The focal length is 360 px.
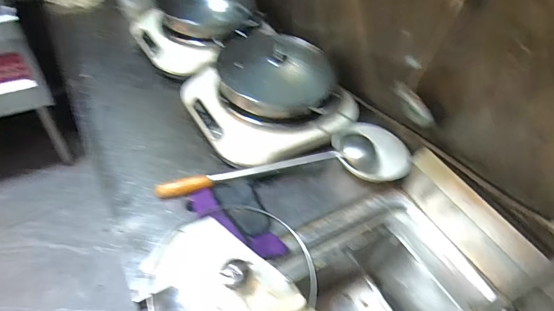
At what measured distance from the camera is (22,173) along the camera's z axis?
1.537 meters

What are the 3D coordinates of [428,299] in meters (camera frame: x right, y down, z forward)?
(0.275, 0.262, 0.649)

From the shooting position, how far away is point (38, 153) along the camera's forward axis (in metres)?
1.630

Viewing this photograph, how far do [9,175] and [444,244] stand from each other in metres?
1.686

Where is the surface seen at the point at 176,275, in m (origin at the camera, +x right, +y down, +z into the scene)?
(-0.160, 0.191, 0.566)

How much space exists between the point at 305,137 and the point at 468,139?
0.290 meters

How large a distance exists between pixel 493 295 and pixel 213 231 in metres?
0.479

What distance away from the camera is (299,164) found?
27.72 inches

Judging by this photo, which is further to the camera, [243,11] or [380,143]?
[243,11]

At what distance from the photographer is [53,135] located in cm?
146.5

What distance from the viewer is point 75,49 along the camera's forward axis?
945mm

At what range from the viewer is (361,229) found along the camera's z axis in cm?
66.9

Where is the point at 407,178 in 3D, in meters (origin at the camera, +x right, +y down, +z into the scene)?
(0.263, 0.046, 0.716)

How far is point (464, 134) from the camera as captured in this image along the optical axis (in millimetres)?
609

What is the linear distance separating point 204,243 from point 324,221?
22.5 cm

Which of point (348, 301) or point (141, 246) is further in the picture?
point (348, 301)

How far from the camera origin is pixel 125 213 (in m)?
0.628

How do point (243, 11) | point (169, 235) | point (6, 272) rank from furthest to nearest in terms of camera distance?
point (6, 272)
point (243, 11)
point (169, 235)

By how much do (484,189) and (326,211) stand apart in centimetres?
27.1

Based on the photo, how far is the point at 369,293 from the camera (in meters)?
0.774

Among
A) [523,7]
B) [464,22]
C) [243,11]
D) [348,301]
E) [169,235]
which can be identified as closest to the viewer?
[523,7]

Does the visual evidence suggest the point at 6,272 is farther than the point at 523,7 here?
Yes

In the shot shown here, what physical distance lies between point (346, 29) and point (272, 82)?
225mm
